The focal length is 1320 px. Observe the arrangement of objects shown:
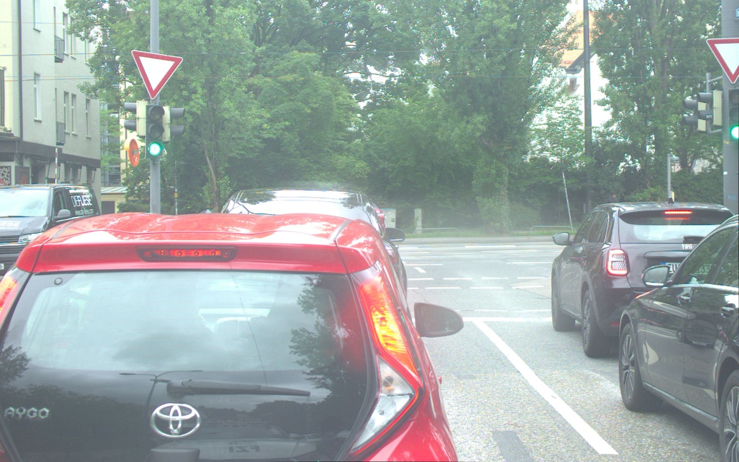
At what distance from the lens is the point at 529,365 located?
12351mm

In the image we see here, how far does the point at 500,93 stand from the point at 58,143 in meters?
24.0

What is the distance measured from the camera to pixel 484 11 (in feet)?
173

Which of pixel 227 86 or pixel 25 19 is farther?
pixel 25 19

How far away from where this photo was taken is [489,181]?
52.9m

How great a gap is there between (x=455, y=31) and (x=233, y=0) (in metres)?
8.92

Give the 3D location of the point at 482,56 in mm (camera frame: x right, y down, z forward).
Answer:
(4329, -6360, 49615)

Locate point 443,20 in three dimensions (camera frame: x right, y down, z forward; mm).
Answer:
(2893, -7697, 49566)

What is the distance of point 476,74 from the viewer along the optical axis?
49887 millimetres

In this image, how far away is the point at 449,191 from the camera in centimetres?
5934

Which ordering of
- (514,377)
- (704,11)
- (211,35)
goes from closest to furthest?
(514,377) → (211,35) → (704,11)

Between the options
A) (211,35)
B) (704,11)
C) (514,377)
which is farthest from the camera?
(704,11)

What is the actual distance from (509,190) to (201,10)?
14.0 m

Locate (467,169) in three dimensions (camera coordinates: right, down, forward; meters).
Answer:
(4.50, -2.51, 59.08)

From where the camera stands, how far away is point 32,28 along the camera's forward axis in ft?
198

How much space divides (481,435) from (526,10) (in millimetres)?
43032

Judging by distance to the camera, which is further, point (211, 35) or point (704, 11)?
point (704, 11)

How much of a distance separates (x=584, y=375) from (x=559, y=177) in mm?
47770

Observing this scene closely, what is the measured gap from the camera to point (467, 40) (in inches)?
1948

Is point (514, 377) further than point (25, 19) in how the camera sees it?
No

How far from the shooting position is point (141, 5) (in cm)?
5221

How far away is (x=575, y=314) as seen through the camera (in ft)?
49.3

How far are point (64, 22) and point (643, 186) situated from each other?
29674 mm
